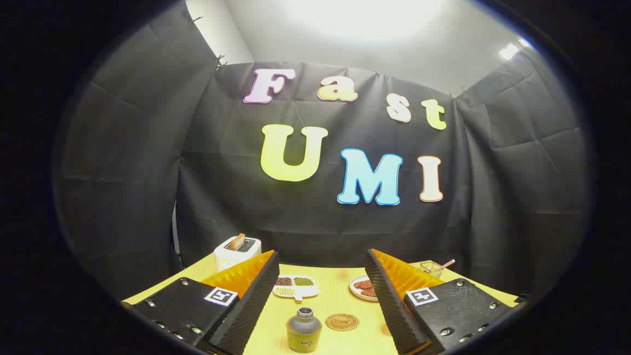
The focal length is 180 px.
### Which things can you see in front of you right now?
I can see a white toaster, a dark-capped bottle, a round brown coaster-like disc, plates of food, a table and colorful letters on black cloth.

### Say the depth of the white toaster near (234, 255). In mm, please. A rough figure will do. Digits only.
432

### Need the closer of the spot at (213, 102) and the wooden table near (330, 300) to the camera.
wooden table near (330, 300)

### How far back from the spot at (312, 269) is the spot at (426, 194) along the optical axis in mm? A rough figure will do. Digits only.
227

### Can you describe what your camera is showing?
My gripper is open over a light yellow table set with a few items, in front of a black cloth backdrop decorated with colorful letters.

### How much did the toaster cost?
I can't tell from the photo.

